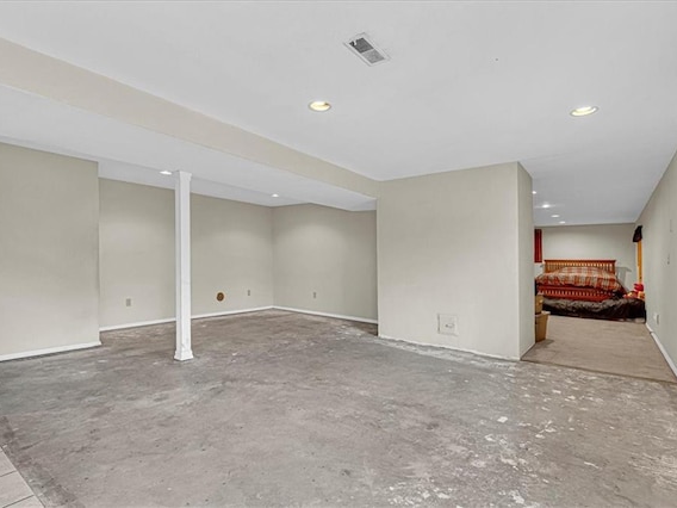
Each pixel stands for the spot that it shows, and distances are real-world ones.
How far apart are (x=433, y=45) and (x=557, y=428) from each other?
2.74 m

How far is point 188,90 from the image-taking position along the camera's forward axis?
268cm

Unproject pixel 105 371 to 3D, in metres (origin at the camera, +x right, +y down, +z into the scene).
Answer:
(-2.55, 1.28, 3.97)

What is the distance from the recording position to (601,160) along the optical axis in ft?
14.3

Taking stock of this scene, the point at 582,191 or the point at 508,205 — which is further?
the point at 582,191

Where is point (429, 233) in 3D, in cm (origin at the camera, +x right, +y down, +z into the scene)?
(130, -30, 522)

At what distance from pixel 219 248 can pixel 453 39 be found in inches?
263

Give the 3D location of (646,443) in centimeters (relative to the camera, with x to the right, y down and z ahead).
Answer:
(208, 128, 247)

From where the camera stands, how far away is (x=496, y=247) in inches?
183

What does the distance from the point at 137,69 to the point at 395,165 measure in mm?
3130

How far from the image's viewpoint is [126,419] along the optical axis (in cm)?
282

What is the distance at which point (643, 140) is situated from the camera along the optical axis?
363 cm

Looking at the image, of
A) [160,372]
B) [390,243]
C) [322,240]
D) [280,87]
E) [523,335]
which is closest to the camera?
[280,87]

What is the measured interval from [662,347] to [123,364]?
6882 mm

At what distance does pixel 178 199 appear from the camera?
452cm

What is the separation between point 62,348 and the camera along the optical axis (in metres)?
4.72

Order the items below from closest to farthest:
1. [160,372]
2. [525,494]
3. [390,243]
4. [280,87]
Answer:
[525,494] → [280,87] → [160,372] → [390,243]

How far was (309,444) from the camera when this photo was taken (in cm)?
246

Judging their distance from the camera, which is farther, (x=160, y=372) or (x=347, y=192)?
(x=347, y=192)

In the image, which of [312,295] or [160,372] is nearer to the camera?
[160,372]

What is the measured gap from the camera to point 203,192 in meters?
7.15

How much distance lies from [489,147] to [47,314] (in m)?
5.71

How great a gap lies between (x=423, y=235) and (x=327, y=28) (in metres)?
3.72
